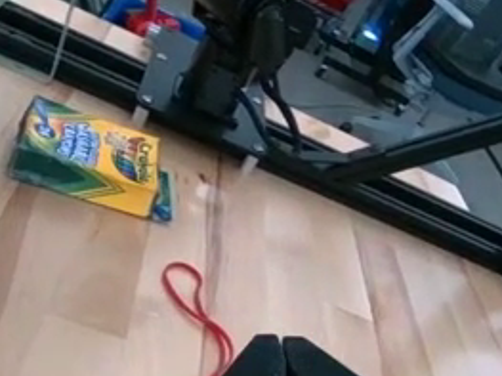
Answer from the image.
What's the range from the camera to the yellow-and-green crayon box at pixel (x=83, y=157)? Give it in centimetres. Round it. It's about 42 cm away.
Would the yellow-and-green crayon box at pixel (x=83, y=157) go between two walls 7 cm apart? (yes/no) No
